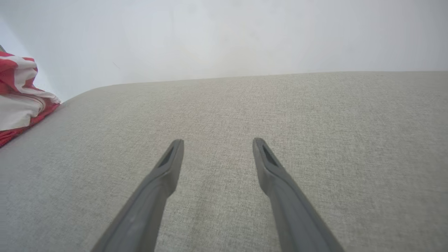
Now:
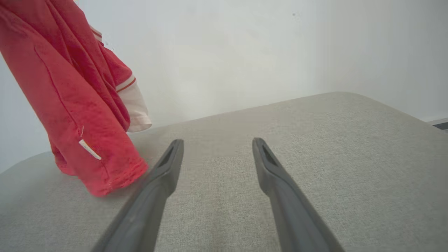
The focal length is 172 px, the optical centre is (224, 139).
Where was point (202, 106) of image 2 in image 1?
[292, 59]
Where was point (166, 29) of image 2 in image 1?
out of view
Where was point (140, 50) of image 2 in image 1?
out of view
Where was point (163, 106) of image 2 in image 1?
[242, 52]
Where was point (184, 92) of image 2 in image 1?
[275, 34]
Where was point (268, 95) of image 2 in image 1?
[399, 58]
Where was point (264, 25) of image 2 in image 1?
out of view
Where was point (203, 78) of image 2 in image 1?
[308, 16]
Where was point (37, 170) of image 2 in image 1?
[99, 102]
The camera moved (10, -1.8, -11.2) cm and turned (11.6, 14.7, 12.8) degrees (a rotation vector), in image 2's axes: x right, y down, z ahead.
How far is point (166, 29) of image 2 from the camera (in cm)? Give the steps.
Same point in image 1: out of view, so can't triangulate
Depth by eye ≈ 52.0 cm
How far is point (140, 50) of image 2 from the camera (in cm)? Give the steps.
Same point in image 1: out of view, so can't triangulate
Depth by eye ≈ 54.5 cm
